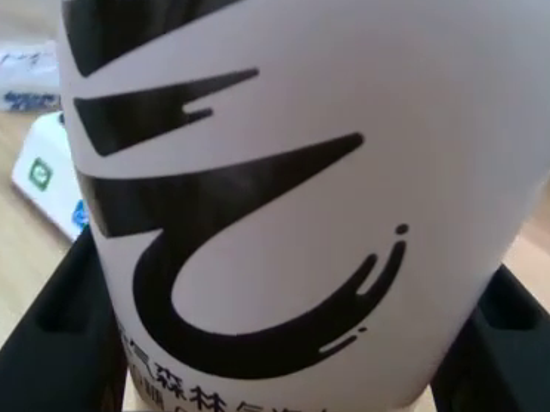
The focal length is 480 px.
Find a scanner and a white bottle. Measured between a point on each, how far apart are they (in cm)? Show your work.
Scanner: pixel (52, 182), depth ~ 31.9 cm
White bottle: pixel (339, 192), depth ~ 5.6 cm
Gap in the image plane ~ 13.2 cm
Depth gap = 31.9 - 5.6 = 26.3 cm
Distance = sqrt(gap in the image plane**2 + depth gap**2) = sqrt(13.2**2 + 26.3**2) = 29.4 cm
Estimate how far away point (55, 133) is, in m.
0.318
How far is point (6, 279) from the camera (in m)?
0.279
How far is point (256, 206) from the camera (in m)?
0.058
